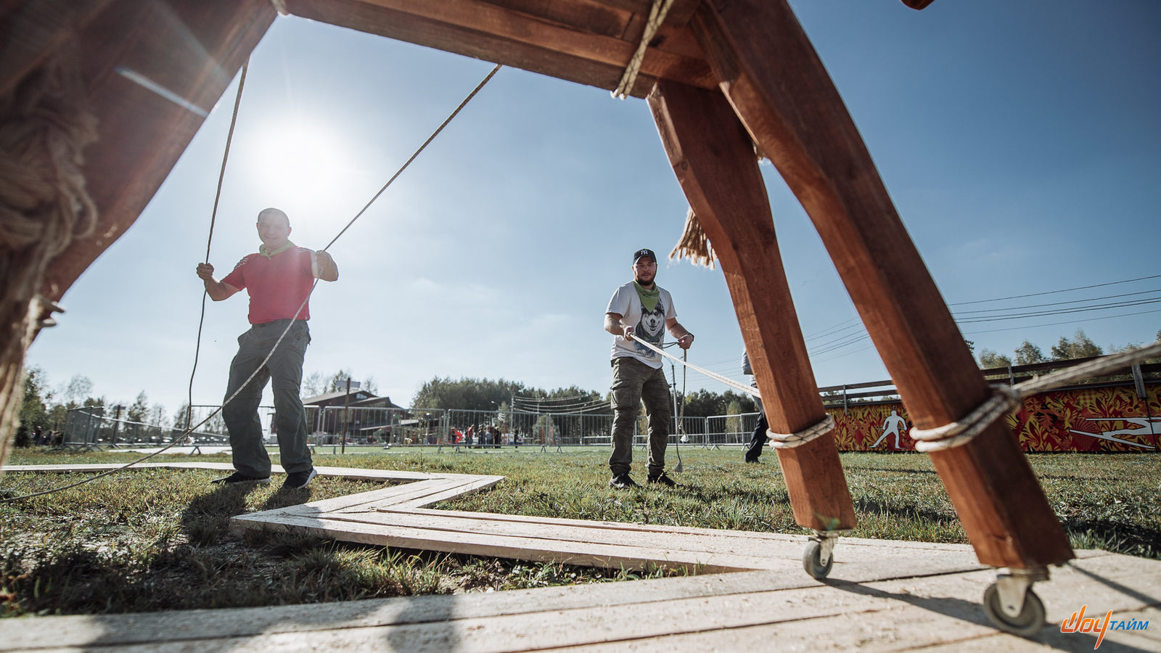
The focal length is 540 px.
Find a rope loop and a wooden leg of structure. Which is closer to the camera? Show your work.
Rope loop: at (967, 423), depth: about 77.5 cm
Wooden leg of structure: at (754, 287), depth: about 106.8 cm
Comparison: 77.5 < 106.8
Closer: rope loop
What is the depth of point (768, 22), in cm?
92.5
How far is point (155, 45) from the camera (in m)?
0.78
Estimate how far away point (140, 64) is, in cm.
76.9
